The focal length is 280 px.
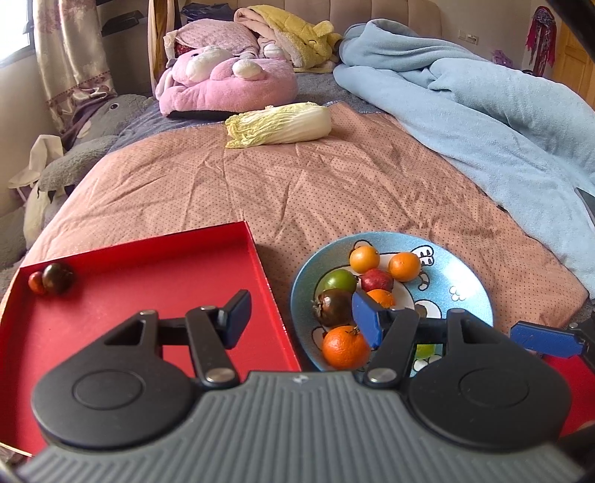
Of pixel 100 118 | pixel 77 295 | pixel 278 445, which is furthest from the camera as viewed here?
pixel 100 118

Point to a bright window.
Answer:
(14, 33)

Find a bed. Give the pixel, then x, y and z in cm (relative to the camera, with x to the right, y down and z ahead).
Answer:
(297, 178), at (-0.7, -7.8, 42.8)

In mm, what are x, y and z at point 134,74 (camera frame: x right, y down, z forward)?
(-1158, -1061, 1426)

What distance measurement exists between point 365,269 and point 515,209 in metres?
0.29

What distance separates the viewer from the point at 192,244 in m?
0.30

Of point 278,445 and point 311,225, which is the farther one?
point 311,225

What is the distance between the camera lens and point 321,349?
0.688 ft

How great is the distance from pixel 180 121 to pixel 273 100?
0.806 ft

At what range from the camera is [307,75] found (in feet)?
3.50

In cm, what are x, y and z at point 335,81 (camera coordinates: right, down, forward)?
(13.4, -58.7, 98.8)

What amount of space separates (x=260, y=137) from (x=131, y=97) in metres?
1.11

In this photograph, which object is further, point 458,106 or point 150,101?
point 150,101

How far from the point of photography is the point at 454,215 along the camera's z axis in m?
0.36

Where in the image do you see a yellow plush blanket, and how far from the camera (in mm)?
(293,33), 1002 mm

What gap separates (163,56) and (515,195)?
1464mm

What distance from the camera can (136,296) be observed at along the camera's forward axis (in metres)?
0.25

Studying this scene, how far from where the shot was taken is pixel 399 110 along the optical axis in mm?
560

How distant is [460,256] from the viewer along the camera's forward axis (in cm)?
31.0

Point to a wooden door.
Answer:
(573, 55)

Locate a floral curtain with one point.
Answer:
(70, 55)

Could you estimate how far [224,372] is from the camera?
0.06 metres

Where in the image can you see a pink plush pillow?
(227, 86)
